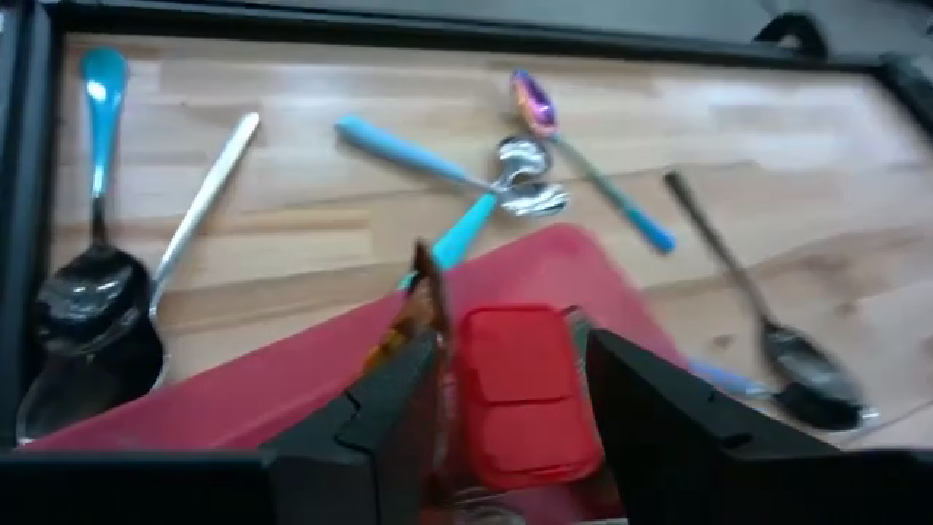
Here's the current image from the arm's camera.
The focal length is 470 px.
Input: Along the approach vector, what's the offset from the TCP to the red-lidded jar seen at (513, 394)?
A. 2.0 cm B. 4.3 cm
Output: B
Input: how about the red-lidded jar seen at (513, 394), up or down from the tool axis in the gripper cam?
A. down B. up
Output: A
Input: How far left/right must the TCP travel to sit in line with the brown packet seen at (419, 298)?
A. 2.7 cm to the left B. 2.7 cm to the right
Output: A
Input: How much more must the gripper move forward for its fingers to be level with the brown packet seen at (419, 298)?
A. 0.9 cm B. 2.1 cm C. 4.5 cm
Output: C
